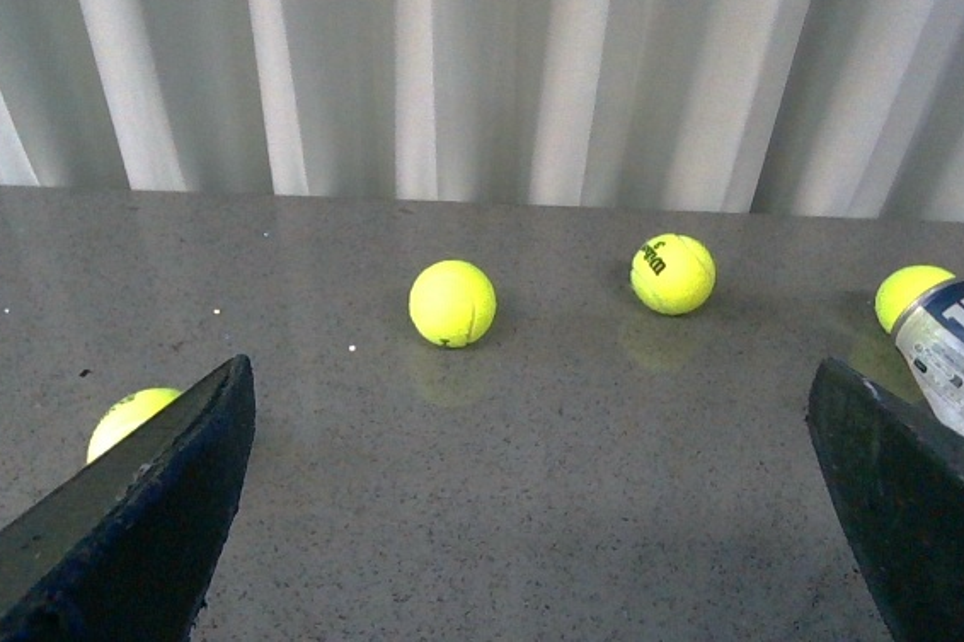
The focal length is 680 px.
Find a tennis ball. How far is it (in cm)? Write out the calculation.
Pixel: (452, 300)
Opposite edges: (409, 303), (494, 303)
Span in pixels = 494 - 409 = 85 px
Actual span ≈ 6.5 cm
Depth = focal length * actual span / span in pixels = 680 * 6.5 / 85 = 52.0 cm
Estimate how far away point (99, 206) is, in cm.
70.5
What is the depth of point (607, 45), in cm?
65.2
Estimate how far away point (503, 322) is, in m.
0.567
